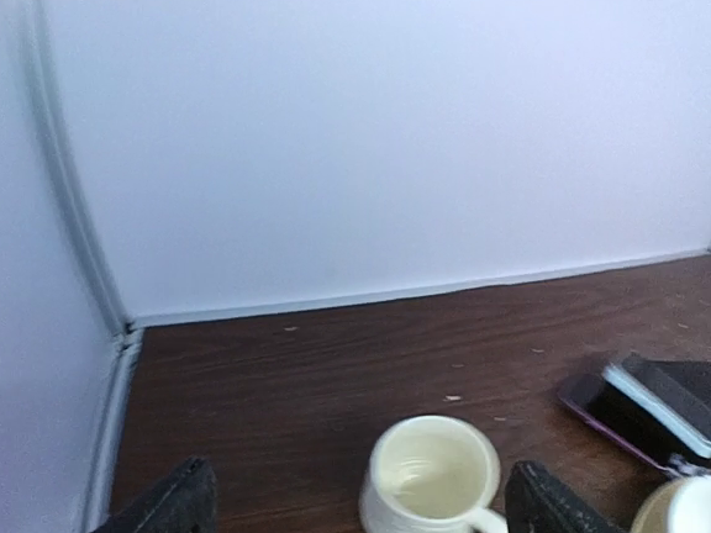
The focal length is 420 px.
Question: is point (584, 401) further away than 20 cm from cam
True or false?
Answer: true

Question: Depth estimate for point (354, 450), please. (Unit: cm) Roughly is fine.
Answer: 37 cm, roughly.

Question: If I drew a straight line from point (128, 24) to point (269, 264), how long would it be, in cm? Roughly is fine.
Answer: Close to 34 cm.

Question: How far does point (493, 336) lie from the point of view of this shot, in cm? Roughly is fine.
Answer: That's 50 cm.

